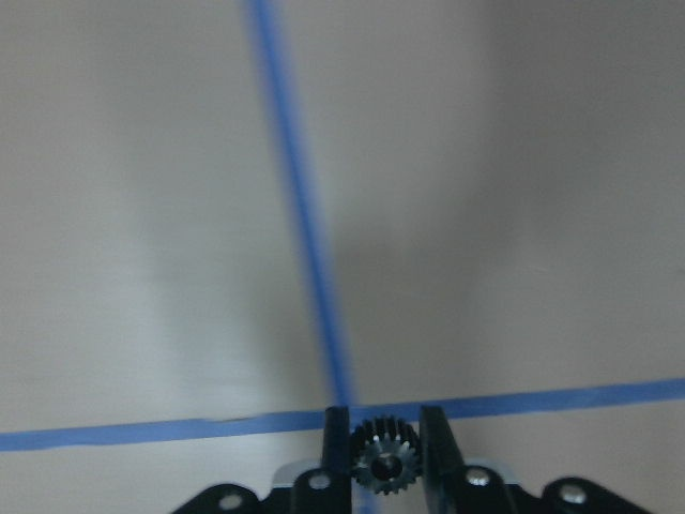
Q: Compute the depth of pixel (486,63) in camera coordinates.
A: The z-distance from the camera to pixel (486,63) is 0.188 meters.
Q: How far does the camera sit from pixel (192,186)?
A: The distance between the lens and pixel (192,186) is 0.204 meters.
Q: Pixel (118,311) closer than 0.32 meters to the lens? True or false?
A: true
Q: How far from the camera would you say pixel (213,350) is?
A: The distance between the lens and pixel (213,350) is 0.221 meters.
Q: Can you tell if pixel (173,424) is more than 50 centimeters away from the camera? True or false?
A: false
